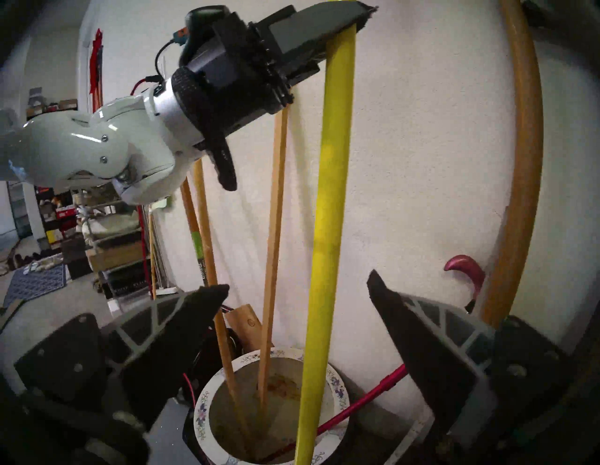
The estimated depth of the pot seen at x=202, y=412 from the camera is 47.7 cm.
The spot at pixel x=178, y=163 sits 20.5 cm from the camera.
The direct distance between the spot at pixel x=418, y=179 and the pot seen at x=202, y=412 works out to 68.5 cm.
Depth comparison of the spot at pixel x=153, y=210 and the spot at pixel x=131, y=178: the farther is the spot at pixel x=153, y=210.
